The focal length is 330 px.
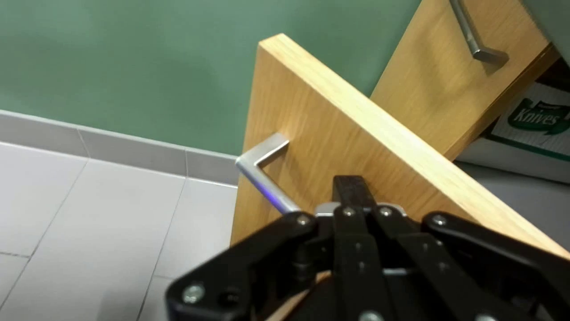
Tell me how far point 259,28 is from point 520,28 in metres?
0.490

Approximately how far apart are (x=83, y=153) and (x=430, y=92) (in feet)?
3.378

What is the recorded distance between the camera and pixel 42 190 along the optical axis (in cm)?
95.1

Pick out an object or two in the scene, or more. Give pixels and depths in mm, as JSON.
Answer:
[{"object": "silver handle", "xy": [267, 185], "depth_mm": 183}]

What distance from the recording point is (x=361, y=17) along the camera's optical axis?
2.106 feet

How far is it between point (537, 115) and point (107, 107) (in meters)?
0.968

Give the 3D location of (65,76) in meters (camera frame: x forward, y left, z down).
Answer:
(0.847, 0.577, -0.220)

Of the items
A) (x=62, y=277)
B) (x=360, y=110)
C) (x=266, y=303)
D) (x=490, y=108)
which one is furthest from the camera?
(x=62, y=277)

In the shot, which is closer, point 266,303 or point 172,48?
point 266,303

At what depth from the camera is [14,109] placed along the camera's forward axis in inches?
37.57

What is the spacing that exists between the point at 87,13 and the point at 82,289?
0.646 metres

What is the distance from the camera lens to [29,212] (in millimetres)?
906

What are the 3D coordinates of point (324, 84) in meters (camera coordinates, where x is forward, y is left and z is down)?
(0.175, -0.020, -0.041)

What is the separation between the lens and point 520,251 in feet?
0.335

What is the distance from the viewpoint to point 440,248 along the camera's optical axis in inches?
3.83

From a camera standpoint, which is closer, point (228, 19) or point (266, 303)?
point (266, 303)

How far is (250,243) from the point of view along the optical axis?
0.349ft

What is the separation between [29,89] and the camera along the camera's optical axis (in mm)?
890
